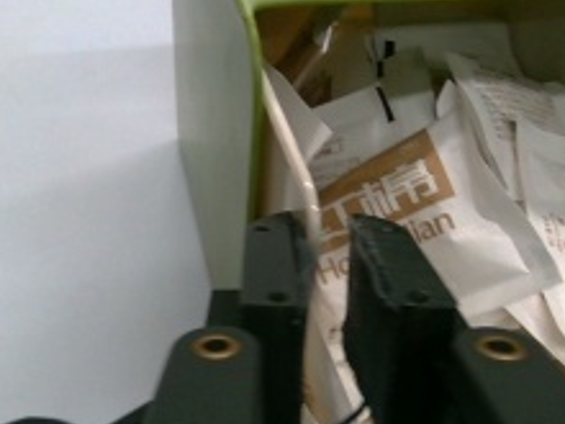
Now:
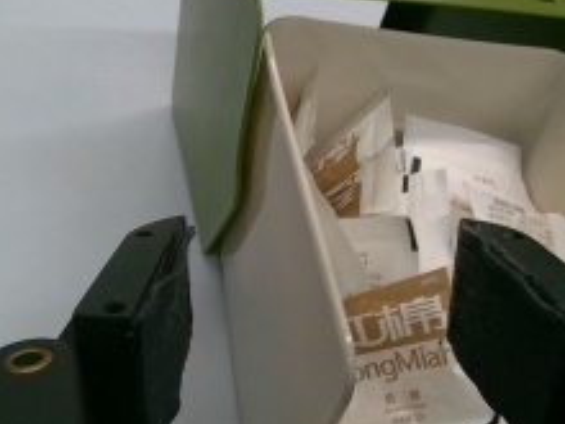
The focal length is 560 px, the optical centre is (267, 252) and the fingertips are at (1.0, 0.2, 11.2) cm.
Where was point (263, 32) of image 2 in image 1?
[259, 67]
